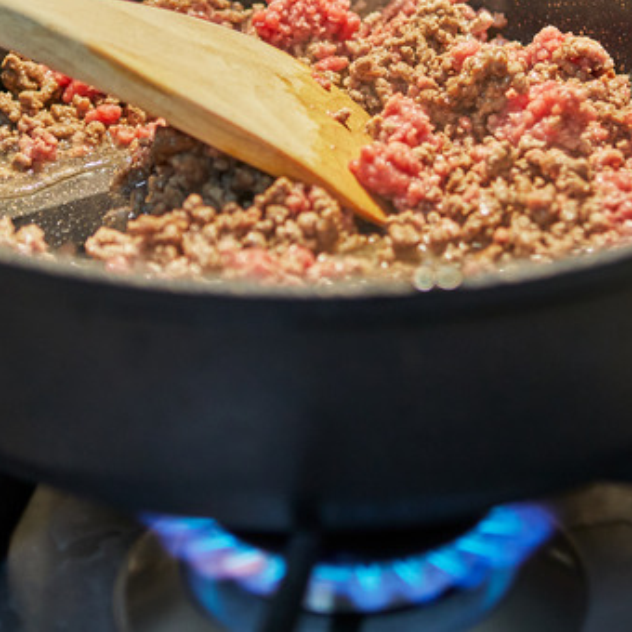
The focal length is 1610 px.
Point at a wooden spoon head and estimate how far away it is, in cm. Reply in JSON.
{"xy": [210, 88], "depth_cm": 45.1}
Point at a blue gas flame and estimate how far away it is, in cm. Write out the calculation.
Location: (367, 579)
Opposite edges: (181, 560), (549, 534)
Span in pixels = √((549 - 181)² + (560 - 534)²) = 369 px
True span ≈ 8.7 cm
Distance = focal length × true span / span in pixels = 1610 × 8.7 / 369 = 38.0 cm
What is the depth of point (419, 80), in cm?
50.9
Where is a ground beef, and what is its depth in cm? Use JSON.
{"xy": [426, 153], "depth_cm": 48.0}
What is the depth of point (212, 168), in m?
0.473
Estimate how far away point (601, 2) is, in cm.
53.4
